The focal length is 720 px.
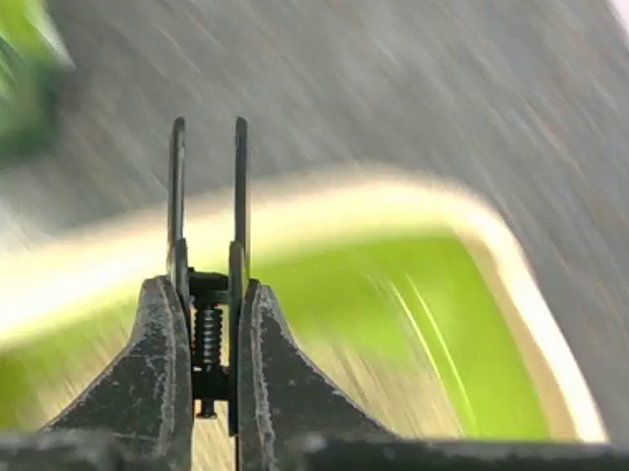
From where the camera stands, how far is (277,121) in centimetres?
48.1

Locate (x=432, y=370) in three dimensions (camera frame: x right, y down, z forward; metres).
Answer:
(0.072, 0.084, 0.461)

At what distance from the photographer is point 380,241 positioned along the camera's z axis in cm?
41.5

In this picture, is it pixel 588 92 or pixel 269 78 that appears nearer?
pixel 269 78

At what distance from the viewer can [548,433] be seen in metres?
0.37

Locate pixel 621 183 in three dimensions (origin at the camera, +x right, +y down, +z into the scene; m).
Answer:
(0.217, -0.038, 0.537)

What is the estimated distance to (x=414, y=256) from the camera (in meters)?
0.41

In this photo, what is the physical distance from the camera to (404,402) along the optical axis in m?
0.45

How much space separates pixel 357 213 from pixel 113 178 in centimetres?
19.1

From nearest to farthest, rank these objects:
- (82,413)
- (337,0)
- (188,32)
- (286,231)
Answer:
(82,413) → (286,231) → (188,32) → (337,0)

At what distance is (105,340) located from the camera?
0.42m

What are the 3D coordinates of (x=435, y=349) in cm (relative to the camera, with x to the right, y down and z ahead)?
(7.4, 7.1, 46.1)

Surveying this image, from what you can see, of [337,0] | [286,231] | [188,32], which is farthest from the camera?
[337,0]

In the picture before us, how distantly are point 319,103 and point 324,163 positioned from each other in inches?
1.69

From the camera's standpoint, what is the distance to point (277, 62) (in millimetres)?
491

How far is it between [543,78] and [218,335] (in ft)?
1.58

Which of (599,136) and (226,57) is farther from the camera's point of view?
(599,136)

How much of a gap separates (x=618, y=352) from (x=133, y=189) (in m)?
0.34

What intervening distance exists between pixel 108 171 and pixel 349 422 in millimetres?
393

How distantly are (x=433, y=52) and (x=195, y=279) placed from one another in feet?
1.38

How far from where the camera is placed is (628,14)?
0.57m

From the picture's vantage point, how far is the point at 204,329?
116 mm

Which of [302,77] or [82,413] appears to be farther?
[302,77]
